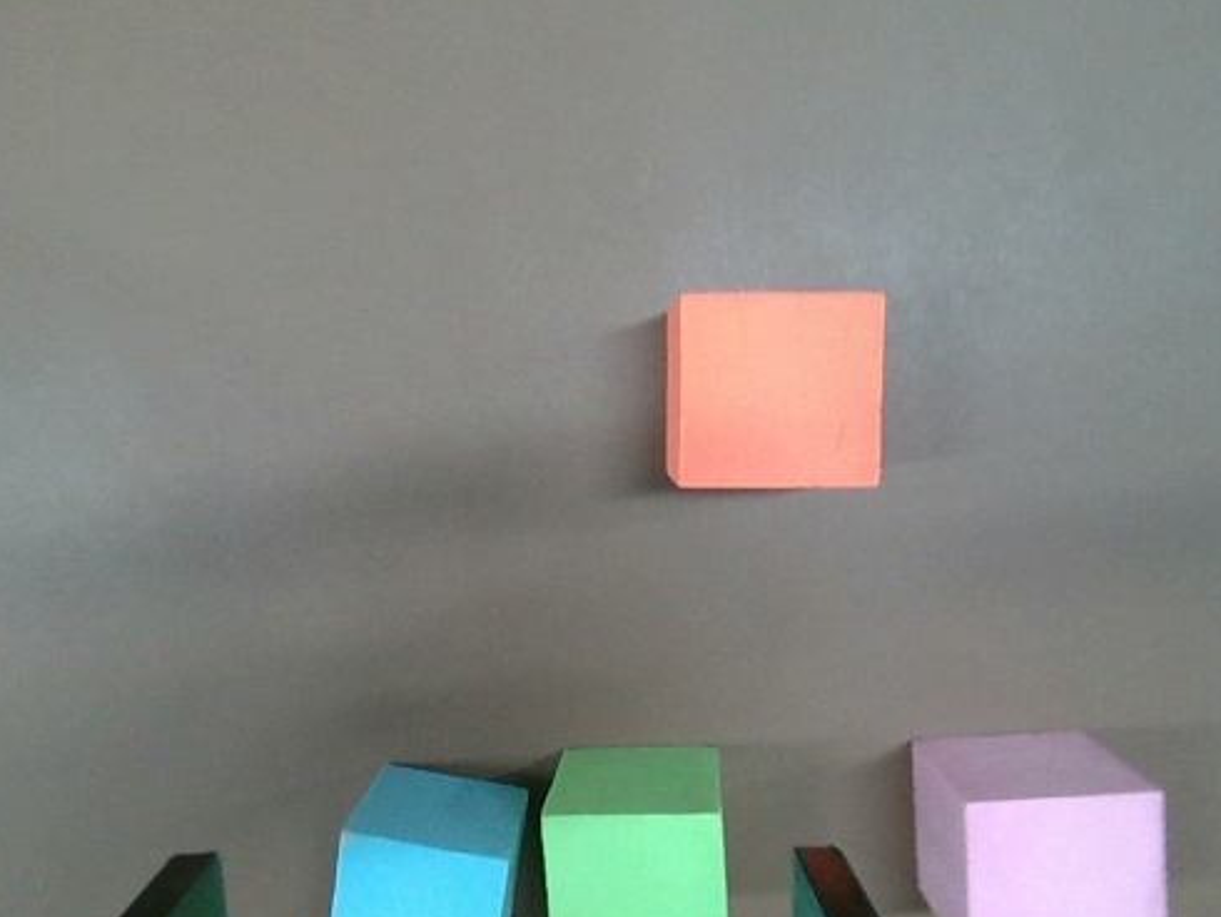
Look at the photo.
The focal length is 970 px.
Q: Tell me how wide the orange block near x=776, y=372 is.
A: Around 0.064 m
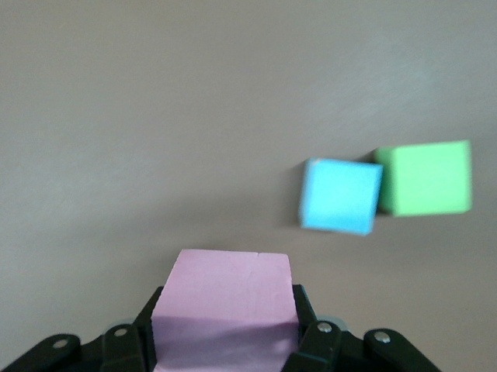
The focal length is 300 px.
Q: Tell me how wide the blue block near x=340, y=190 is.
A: Around 0.065 m
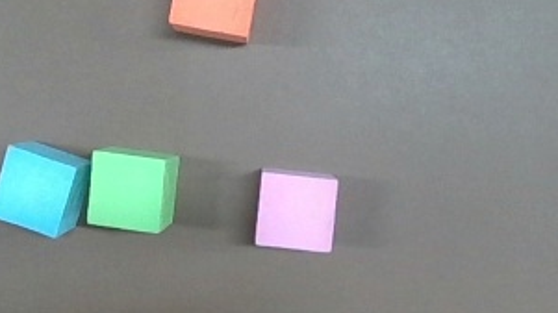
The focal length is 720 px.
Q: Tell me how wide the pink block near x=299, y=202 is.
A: Around 0.060 m
